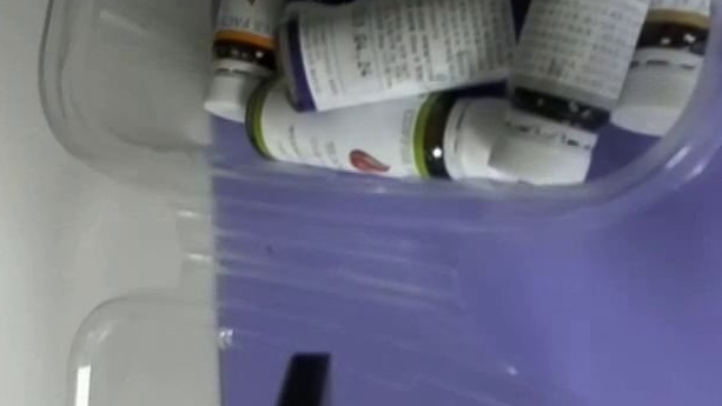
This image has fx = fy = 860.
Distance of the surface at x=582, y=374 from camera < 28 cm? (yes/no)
yes

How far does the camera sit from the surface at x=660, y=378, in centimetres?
19.4 cm

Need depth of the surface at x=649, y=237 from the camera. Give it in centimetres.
20.3 cm

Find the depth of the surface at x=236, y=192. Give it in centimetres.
27.7 cm

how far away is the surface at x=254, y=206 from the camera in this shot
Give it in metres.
0.272 m

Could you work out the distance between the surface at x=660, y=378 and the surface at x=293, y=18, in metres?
0.122 m

